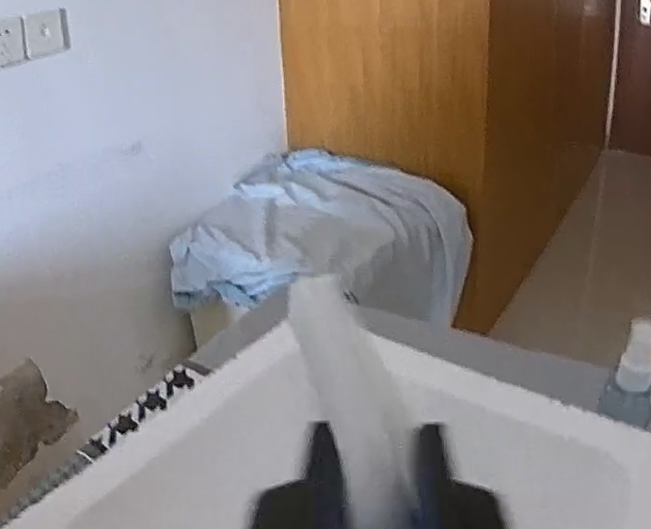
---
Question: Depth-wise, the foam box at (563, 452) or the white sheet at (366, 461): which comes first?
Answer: white sheet

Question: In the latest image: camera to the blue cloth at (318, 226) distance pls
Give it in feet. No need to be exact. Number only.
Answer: 4

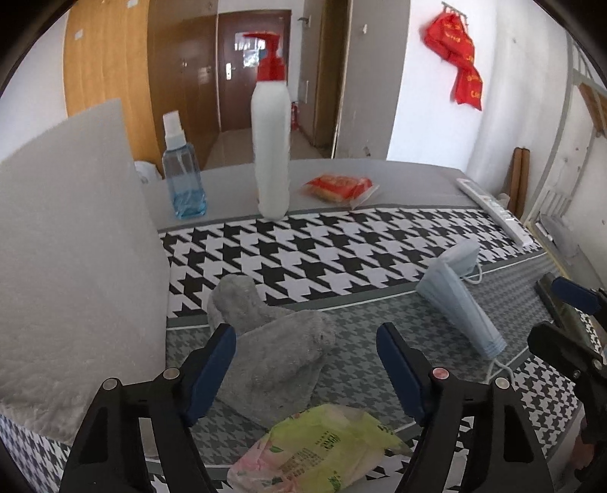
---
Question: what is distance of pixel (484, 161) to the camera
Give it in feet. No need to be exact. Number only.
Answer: 4

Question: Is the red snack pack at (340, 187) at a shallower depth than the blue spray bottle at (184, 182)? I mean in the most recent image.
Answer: No

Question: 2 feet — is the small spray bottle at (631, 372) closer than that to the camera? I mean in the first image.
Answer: Yes

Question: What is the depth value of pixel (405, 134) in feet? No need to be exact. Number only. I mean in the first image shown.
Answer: 5

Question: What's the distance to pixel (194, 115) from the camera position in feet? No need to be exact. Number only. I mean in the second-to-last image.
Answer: 4

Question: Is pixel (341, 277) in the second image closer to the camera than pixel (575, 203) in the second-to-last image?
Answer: Yes

